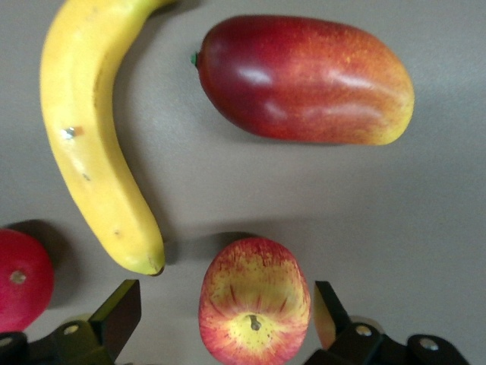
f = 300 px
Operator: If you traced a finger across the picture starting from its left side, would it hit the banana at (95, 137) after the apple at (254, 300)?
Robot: no
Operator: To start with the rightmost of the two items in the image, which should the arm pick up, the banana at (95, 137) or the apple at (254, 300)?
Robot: the apple
